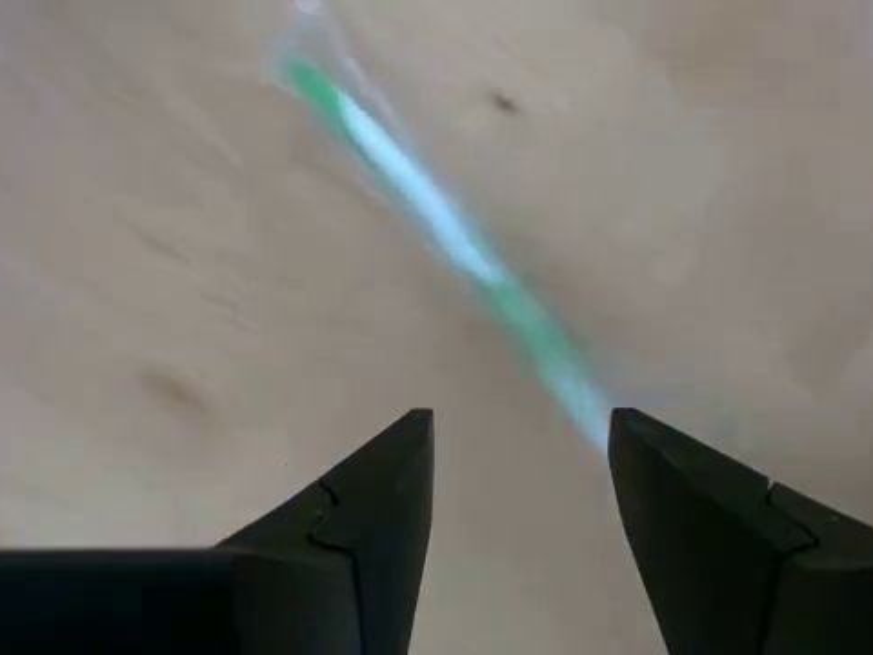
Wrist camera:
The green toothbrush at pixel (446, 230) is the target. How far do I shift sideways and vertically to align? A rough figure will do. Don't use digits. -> Left: two centimetres, then up: two centimetres.
